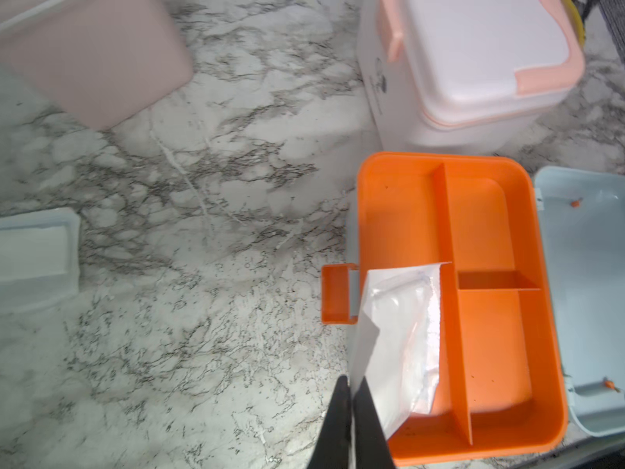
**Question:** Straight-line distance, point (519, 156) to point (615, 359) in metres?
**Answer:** 0.257

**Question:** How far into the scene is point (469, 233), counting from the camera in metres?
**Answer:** 0.216

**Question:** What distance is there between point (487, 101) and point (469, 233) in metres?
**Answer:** 0.103

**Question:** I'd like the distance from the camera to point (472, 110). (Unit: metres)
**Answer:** 0.207

